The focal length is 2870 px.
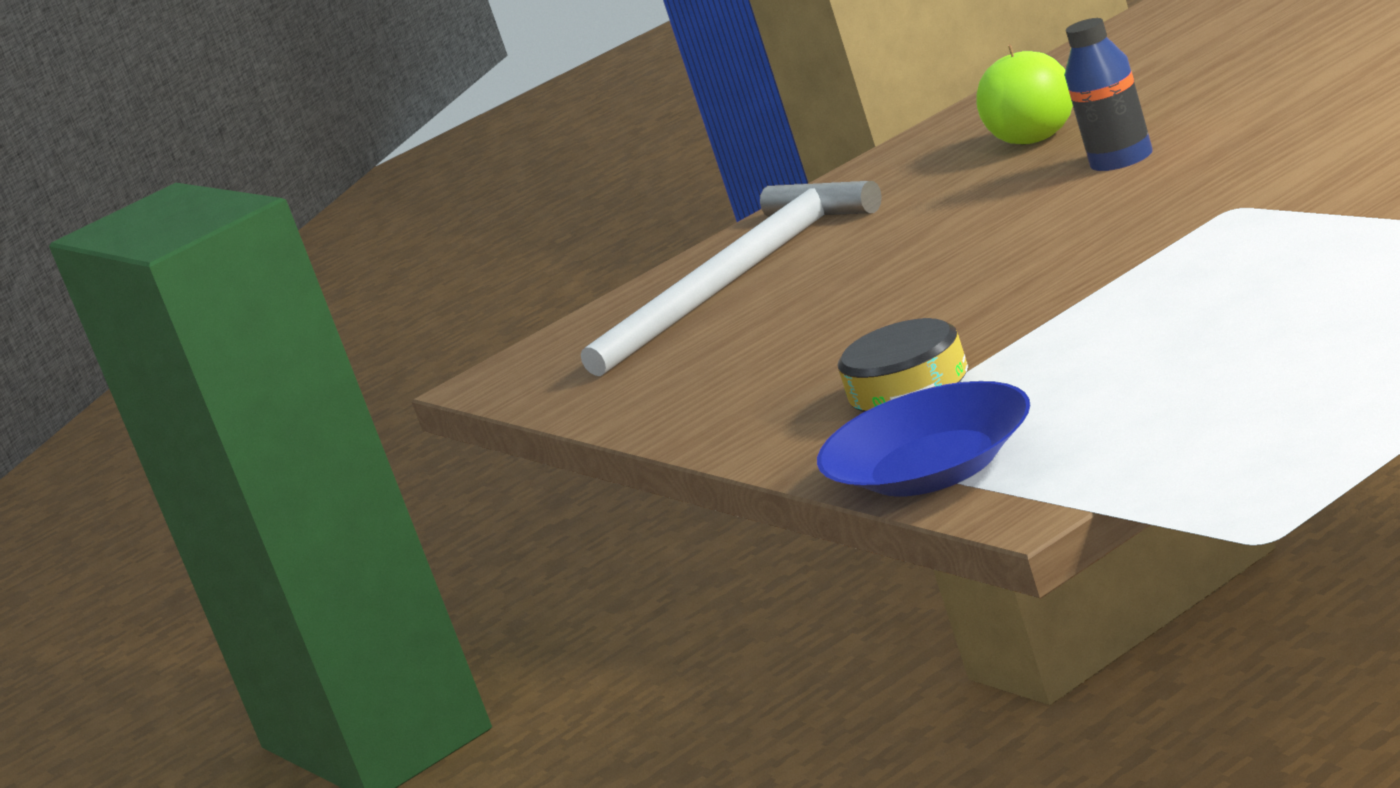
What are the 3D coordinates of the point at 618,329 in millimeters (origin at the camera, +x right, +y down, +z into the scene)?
(-63, -50, 2206)

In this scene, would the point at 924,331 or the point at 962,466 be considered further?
the point at 924,331

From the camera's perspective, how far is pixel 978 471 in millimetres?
1806

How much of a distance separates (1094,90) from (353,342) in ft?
11.010

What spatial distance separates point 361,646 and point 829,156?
92.4 centimetres

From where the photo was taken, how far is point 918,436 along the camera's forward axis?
1.878 metres

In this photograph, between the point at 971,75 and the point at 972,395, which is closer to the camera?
the point at 972,395

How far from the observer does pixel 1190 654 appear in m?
3.314

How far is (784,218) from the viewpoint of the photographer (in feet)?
7.672

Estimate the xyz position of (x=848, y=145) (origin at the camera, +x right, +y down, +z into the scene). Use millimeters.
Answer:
(160, -269, 3102)

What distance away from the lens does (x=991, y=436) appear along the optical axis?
1840mm

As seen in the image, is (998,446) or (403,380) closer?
(998,446)

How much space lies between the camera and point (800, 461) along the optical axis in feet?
6.287

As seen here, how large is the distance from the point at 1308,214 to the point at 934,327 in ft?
0.958

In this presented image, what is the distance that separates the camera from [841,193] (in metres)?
2.352

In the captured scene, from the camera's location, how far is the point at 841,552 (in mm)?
3876

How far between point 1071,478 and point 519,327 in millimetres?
3503
